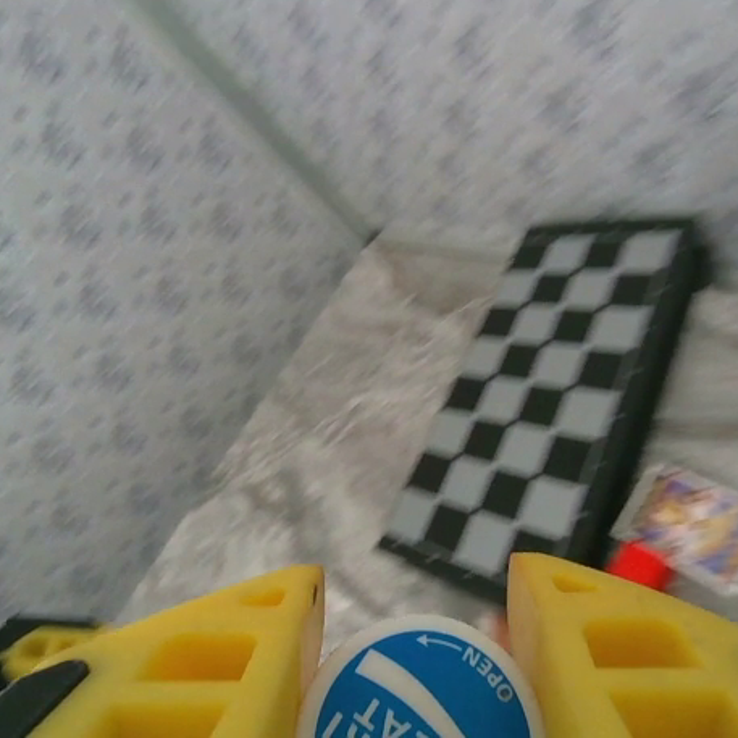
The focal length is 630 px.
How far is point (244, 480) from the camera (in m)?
0.761
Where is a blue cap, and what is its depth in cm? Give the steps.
Pixel: (420, 693)
Edges: (315, 676), (522, 676)
Size in the image = 522 - 315 = 207 px
Real size: about 2.4 cm
Distance = focal length * real size / size in the image = 630 * 2.4 / 207 = 7.3 cm
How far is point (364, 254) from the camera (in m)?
0.887
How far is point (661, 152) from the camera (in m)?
0.495
